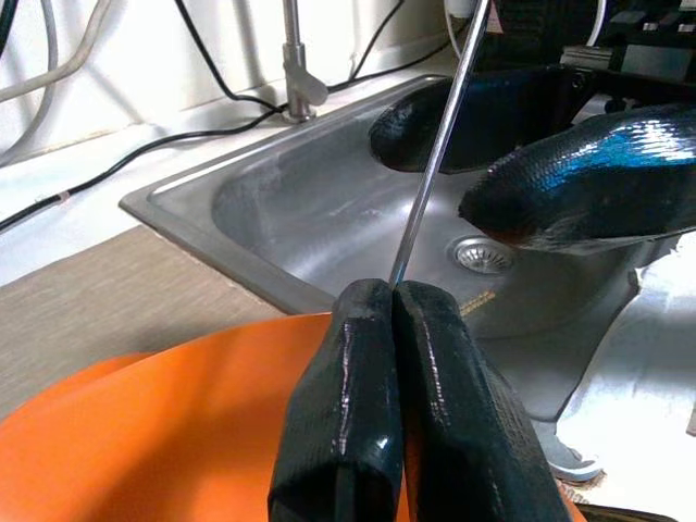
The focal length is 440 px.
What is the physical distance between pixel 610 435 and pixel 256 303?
0.211 m

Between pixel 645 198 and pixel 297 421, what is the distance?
0.083 m

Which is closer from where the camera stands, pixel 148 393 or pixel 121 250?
pixel 148 393

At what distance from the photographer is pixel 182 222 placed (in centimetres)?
38.0

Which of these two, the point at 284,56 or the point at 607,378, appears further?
the point at 284,56

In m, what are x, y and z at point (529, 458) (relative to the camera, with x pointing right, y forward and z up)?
(0.024, 0.059, -0.026)

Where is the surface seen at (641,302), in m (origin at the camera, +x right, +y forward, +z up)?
(0.182, 0.278, -0.025)

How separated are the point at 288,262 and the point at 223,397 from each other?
38.3cm

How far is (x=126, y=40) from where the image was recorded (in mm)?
443

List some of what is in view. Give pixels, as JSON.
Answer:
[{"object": "shaft", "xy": [435, 153]}]

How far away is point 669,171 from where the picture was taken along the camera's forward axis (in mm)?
90

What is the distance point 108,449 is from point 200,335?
11.0 centimetres

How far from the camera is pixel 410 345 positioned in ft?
0.242

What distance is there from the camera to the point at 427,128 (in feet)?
0.435

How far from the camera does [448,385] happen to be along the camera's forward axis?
6.3cm

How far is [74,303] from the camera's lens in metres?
0.300

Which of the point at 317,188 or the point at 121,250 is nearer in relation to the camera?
the point at 121,250

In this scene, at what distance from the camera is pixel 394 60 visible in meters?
0.748
